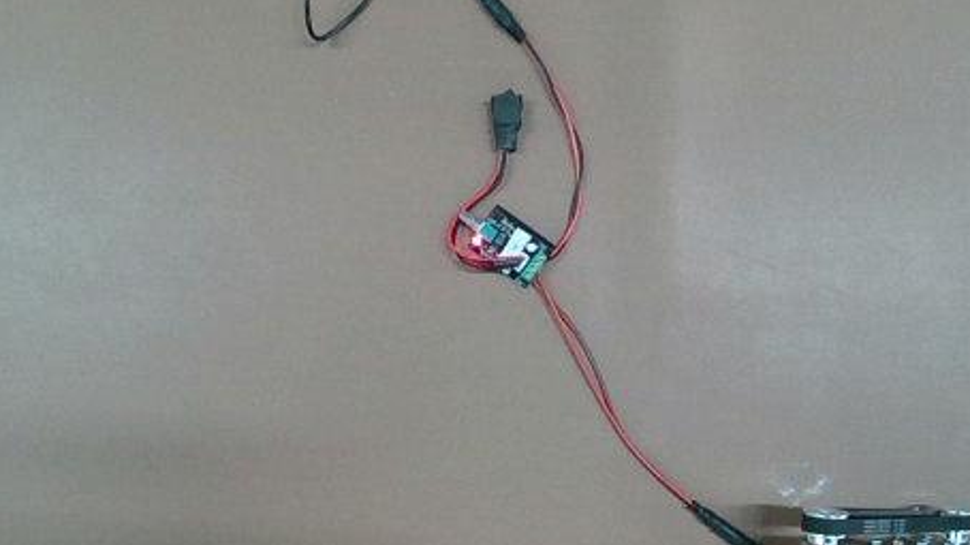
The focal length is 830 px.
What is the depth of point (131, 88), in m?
0.556
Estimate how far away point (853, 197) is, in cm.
56.5
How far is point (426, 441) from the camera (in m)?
0.576
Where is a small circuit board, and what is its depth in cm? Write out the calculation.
Pixel: (503, 238)
Edges: (481, 225), (542, 268)
Size in the image = √((542 - 481)² + (268 - 225)²) = 75 px
Physical size ≈ 5.0 cm
Distance = focal length × physical size / size in the image = 830 × 5.0 / 75 = 55.3 cm
